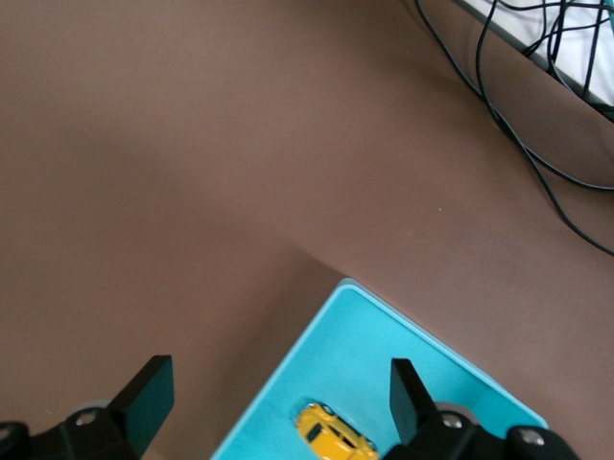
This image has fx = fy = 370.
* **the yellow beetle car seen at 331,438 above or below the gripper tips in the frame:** below
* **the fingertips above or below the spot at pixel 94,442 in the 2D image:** above
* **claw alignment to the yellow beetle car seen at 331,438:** 39 mm to the right and 213 mm down
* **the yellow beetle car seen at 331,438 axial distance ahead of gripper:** 245 mm
